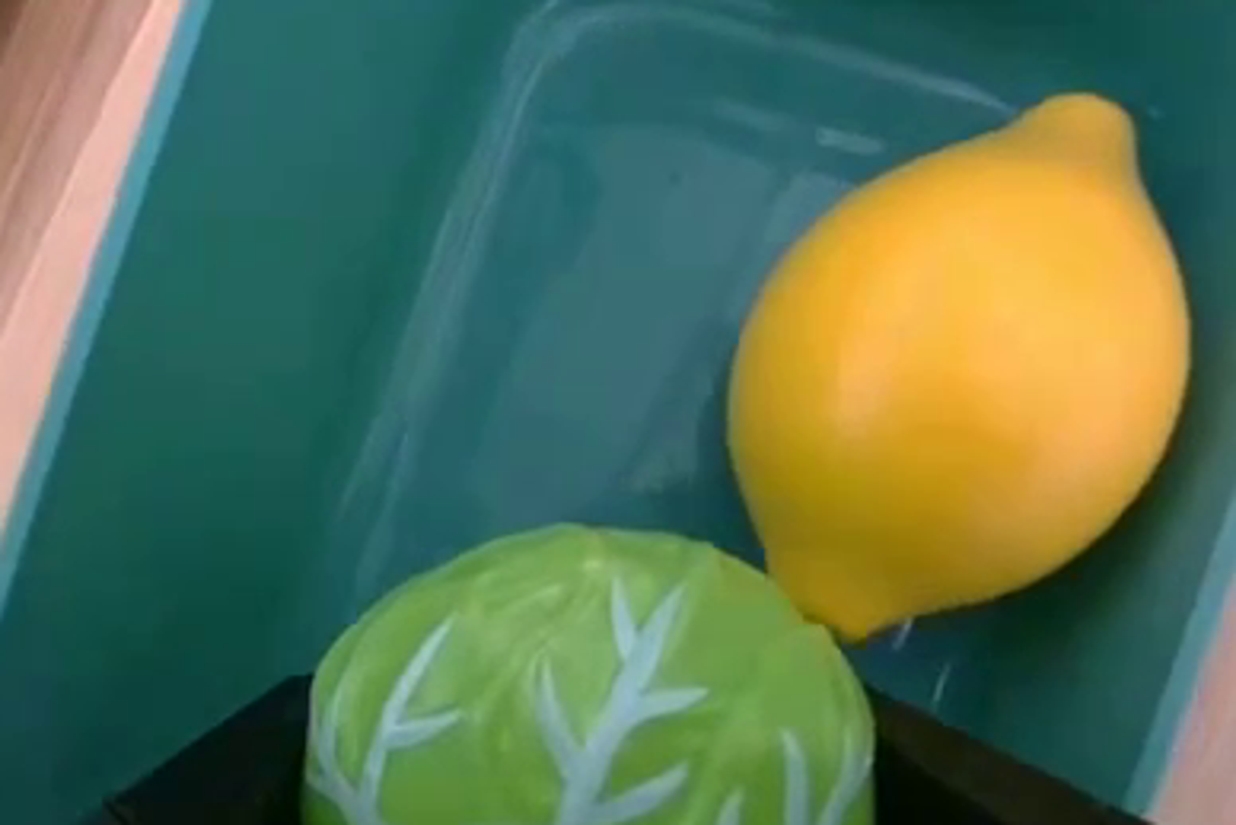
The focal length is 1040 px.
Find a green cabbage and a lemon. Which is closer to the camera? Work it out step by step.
Green cabbage: pixel (590, 756), depth: about 7.3 cm
Lemon: pixel (963, 351), depth: about 9.7 cm
Depths: 7.3 < 9.7
Closer: green cabbage
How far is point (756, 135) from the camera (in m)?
0.135
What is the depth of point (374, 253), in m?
0.126
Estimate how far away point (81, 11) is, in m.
0.154
